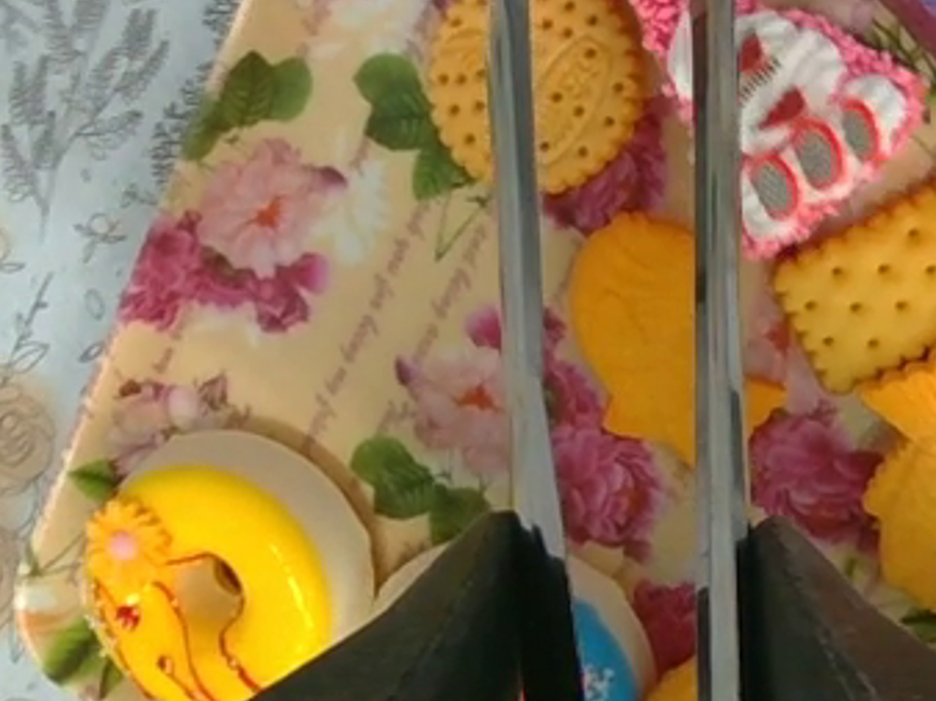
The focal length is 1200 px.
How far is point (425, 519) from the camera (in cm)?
29.0
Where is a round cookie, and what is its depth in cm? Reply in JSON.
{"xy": [580, 73], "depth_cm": 25.4}
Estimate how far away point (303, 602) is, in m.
0.270
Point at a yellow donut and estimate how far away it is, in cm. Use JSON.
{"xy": [200, 561], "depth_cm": 27.3}
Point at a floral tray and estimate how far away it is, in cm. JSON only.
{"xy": [264, 231], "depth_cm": 28.3}
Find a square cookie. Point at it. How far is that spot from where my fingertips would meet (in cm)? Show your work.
Where the fingertips would meet: pixel (636, 543), depth ≈ 14.9 cm
Square cookie: pixel (893, 272), depth ≈ 25.5 cm
Ahead = object depth - fingertip depth = 25.5 - 14.9 = 10.6 cm
Right of the fingertips ≈ 5.4 cm
Down from the fingertips ≈ -4.5 cm
Distance = sqrt(ahead^2 + right^2 + down^2) = sqrt(10.6^2 + 5.4^2 + (-4.5)^2) = 12.7 cm
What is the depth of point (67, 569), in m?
0.303
